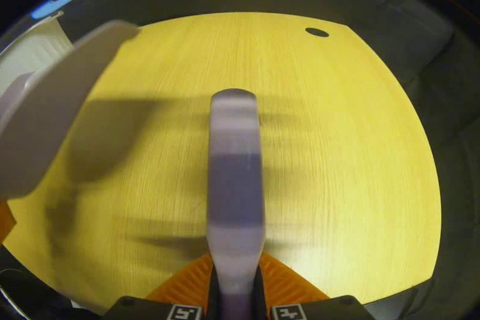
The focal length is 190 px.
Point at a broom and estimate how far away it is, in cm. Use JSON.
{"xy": [236, 187], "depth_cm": 10.9}
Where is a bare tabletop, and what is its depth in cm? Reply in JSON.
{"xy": [358, 169], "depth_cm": 17.8}
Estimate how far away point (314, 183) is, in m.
0.176
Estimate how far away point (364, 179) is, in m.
0.174
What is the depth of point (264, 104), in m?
0.202
